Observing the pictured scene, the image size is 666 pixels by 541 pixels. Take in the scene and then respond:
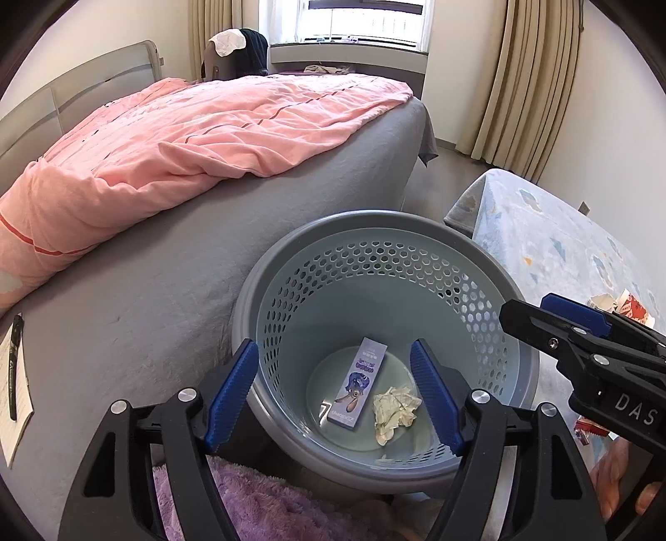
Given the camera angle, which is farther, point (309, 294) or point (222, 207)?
point (309, 294)

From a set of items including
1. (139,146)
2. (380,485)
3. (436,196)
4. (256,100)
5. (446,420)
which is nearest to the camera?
(446,420)

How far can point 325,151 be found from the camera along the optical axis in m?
0.338

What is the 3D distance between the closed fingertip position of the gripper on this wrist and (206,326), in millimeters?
110

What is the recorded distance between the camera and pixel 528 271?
253mm

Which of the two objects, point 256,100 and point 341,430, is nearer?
point 341,430

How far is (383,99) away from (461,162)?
1.343 metres

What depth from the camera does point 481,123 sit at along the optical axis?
1316 millimetres

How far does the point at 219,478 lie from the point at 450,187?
1.553 metres

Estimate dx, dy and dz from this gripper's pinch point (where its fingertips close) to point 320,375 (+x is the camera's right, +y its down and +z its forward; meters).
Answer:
(-0.023, 0.116, 0.274)

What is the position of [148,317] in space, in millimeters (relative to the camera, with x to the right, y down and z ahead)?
(-147, 27, 163)

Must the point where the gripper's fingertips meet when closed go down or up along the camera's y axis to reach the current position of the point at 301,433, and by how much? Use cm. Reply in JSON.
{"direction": "down", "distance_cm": 5.2}

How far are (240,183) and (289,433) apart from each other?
0.263 metres

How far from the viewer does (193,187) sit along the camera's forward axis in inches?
9.08

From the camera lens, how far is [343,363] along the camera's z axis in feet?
1.362

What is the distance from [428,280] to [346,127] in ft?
0.939

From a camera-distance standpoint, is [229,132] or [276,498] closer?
[276,498]

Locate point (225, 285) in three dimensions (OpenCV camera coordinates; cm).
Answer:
(-9.1, 0.1, 20.1)

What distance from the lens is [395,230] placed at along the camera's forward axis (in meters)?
0.279

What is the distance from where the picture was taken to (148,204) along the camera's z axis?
18.9 centimetres

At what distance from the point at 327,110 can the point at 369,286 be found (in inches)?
15.30

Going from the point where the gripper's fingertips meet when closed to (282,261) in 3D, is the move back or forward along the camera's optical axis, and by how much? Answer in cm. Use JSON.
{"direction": "forward", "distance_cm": 10.0}

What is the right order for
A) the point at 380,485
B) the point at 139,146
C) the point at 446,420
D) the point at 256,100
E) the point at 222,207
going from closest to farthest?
the point at 446,420 < the point at 380,485 < the point at 222,207 < the point at 139,146 < the point at 256,100

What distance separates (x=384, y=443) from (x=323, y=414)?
0.345ft

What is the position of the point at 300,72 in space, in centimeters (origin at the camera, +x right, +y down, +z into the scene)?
(-30.3, -189.3, 169.5)

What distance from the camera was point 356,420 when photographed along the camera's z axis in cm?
34.3

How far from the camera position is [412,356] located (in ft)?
0.370
